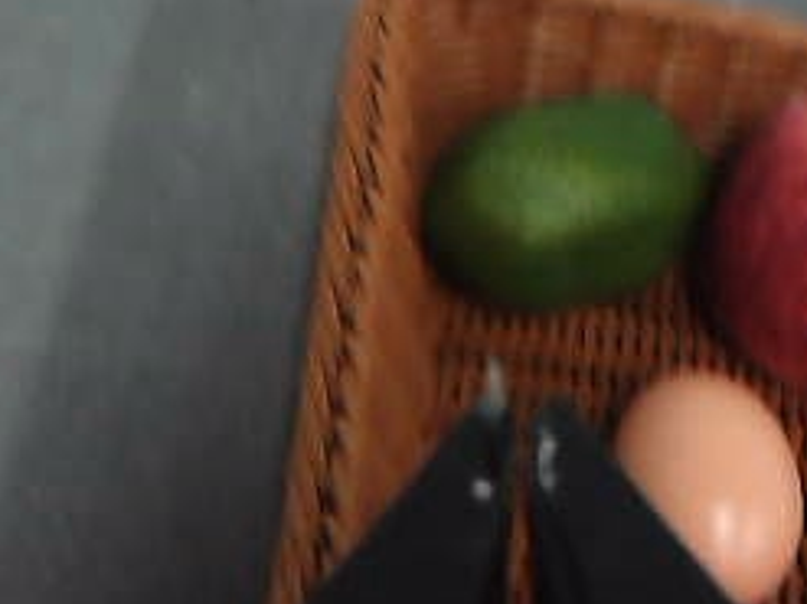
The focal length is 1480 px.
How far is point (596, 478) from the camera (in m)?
0.110
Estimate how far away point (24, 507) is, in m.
0.335
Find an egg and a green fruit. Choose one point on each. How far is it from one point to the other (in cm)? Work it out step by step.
Egg: pixel (704, 452), depth: about 33.5 cm
Green fruit: pixel (566, 200), depth: about 36.3 cm
Difference across the image: about 6.3 cm
Depth difference = 36.3 - 33.5 = 2.8 cm
Straight-line distance = sqrt(difference across the image^2 + depth difference^2) = sqrt(6.3^2 + 2.8^2) = 6.9 cm
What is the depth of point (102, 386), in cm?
36.2
